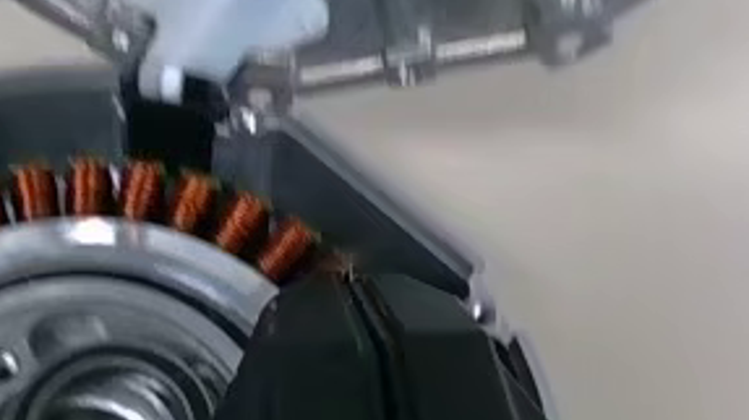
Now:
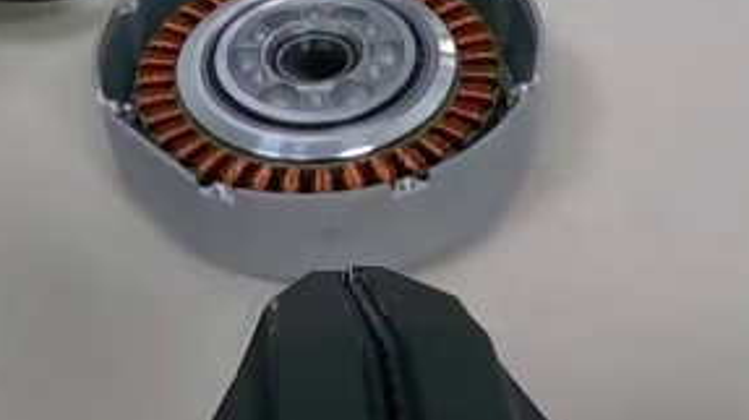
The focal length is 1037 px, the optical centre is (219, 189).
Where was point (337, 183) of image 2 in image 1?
out of view
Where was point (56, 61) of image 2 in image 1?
out of view
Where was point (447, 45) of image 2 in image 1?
out of view
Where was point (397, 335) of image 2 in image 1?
on the gripper
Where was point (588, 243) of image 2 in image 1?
out of view
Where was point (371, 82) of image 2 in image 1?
out of view
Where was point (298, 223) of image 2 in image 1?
out of view
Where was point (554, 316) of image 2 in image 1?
out of view
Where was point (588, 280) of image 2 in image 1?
out of view
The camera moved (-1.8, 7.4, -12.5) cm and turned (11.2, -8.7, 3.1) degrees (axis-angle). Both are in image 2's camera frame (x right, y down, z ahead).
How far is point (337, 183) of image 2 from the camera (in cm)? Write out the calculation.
In image 1: out of view, so can't triangulate
Estimated depth: about 19.6 cm
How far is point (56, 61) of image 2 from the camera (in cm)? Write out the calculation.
In image 1: out of view, so can't triangulate
Estimated depth: about 25.7 cm
